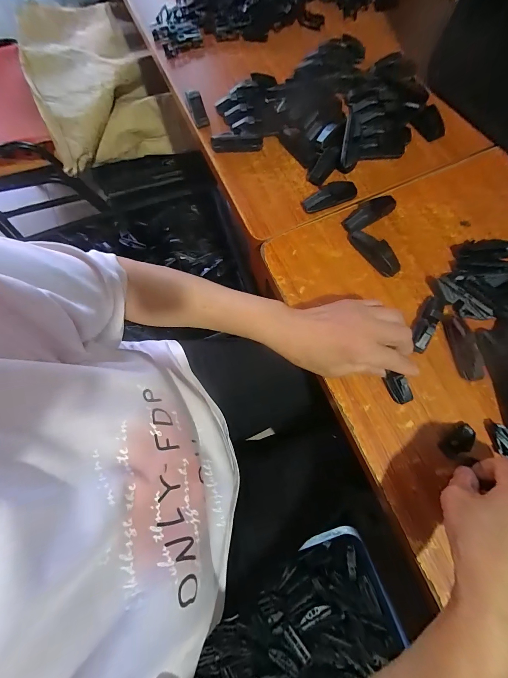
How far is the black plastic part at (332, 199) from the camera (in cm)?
37.5
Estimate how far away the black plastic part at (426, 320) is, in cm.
33.1
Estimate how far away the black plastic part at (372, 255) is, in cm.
35.1
